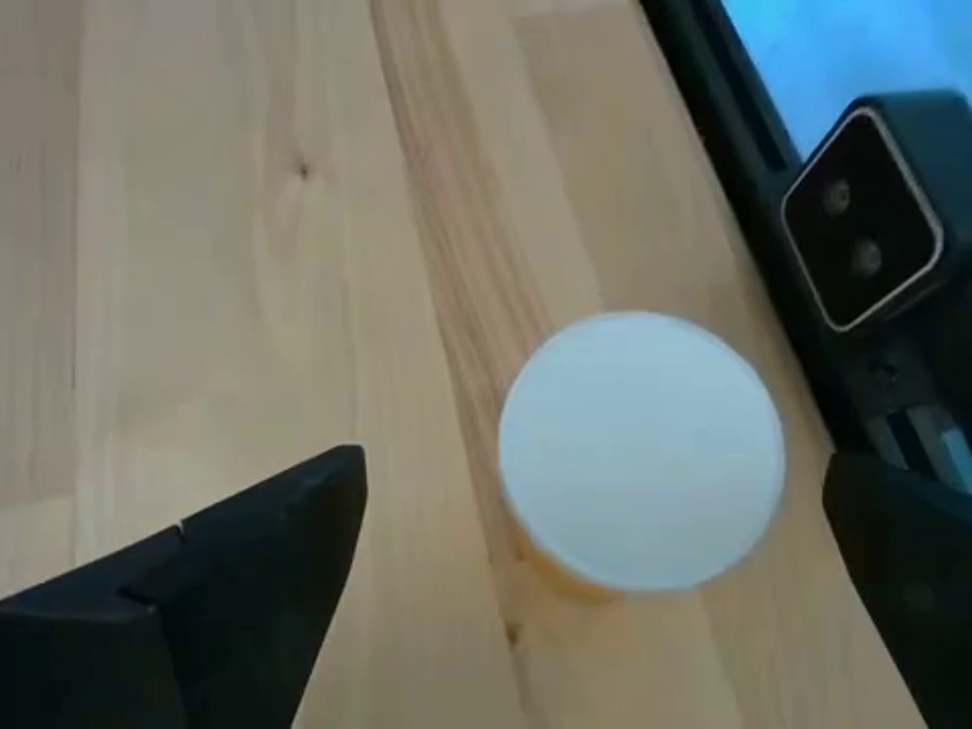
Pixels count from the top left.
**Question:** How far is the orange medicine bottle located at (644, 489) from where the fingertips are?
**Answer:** Looks like 0.3 in.

